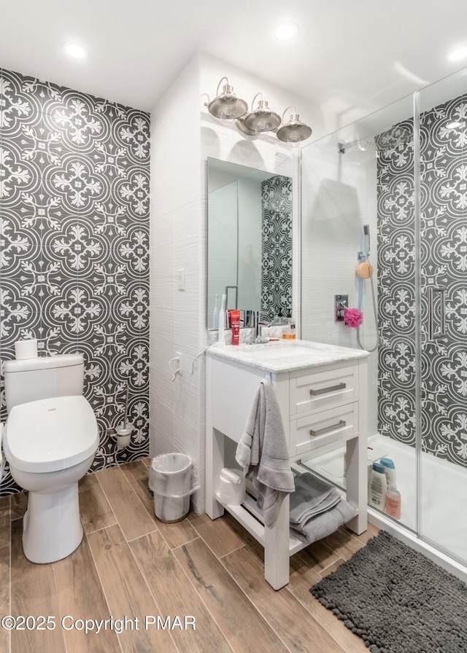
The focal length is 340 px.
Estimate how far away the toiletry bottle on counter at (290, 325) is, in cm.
214.8
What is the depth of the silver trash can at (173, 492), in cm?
175.8
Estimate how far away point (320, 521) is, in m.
1.47
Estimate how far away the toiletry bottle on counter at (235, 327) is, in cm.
184.6
